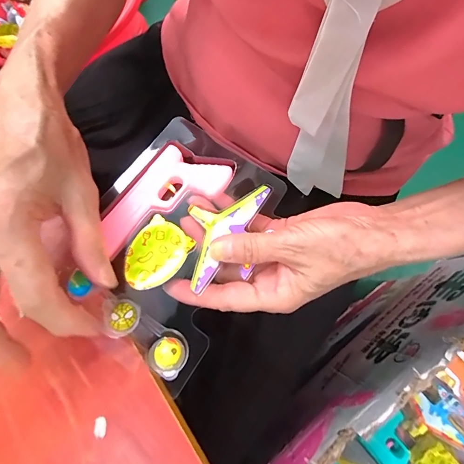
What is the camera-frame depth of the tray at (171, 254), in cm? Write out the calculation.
Opposite edges: (209, 136), (110, 336)
True size parallel to the image plane ~ 17.1 cm
Apparent size = sqrt((209 - 110)**2 + (336 - 136)**2) = 223 px
Focal length ~ 340 px
Distance from the camera = focal length * true size / apparent size = 340 * 17.1 / 223 = 26.1 cm
